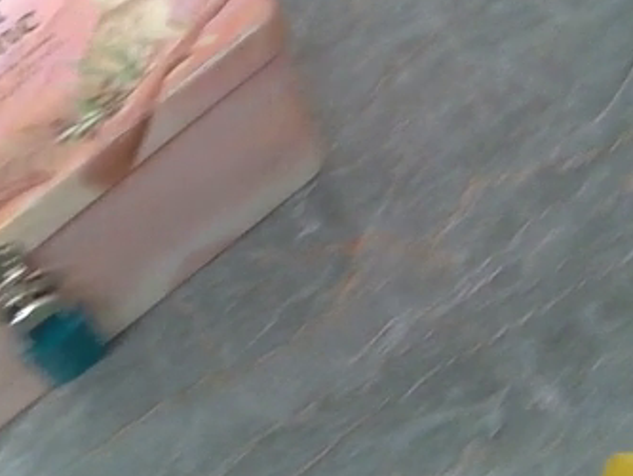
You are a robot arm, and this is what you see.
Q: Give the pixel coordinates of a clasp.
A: (4, 277)
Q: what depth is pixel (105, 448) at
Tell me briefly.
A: About 26.0 cm.
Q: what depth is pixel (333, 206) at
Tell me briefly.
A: It's roughly 29.0 cm from the lens.
